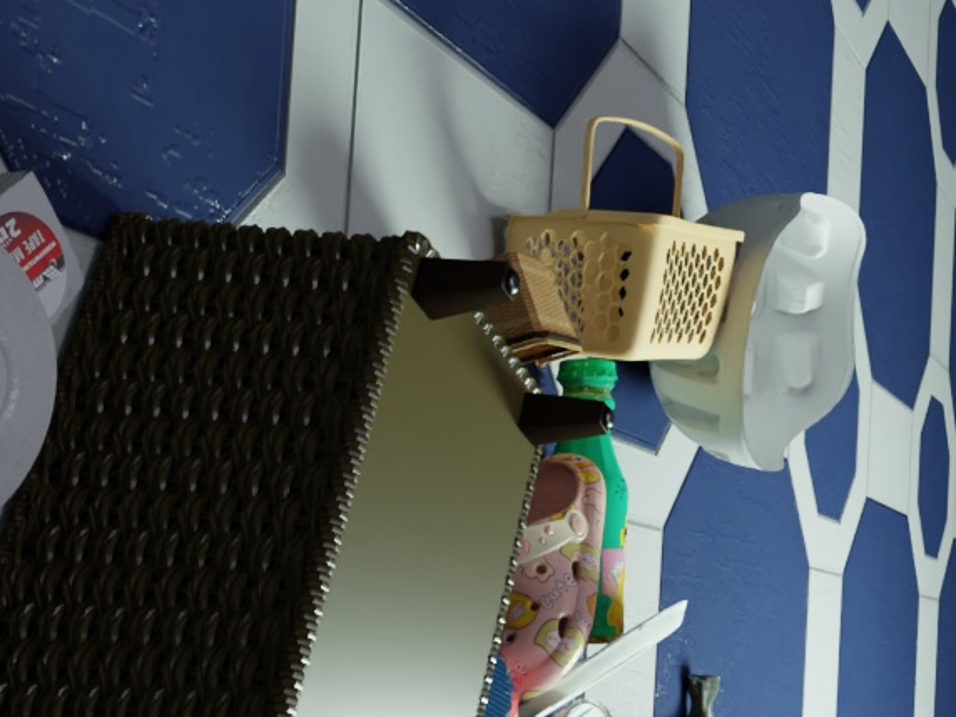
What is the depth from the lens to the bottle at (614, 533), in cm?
113.7
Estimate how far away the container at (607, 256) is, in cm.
111.7
